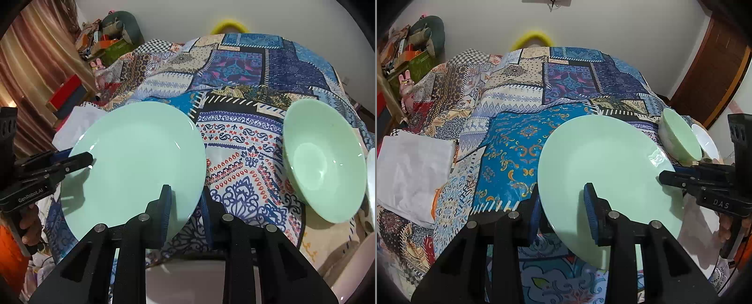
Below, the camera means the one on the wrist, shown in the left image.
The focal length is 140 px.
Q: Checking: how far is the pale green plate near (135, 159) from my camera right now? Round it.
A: about 16 cm
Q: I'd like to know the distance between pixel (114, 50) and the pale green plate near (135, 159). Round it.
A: about 142 cm
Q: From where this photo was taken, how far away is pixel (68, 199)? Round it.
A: about 13 cm
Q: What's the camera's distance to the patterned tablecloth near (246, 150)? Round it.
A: about 16 cm
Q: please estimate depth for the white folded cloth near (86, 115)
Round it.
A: about 55 cm
